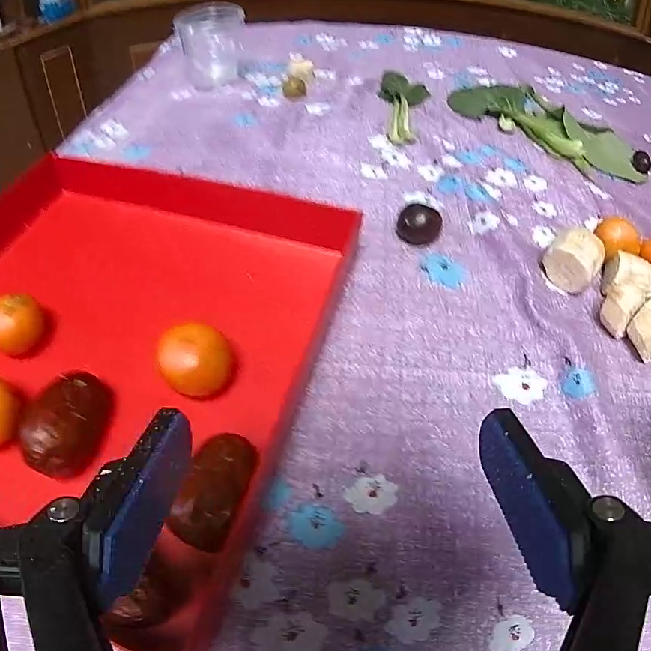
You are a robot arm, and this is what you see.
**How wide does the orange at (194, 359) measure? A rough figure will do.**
34 mm

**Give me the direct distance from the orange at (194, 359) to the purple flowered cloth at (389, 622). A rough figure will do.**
134 mm

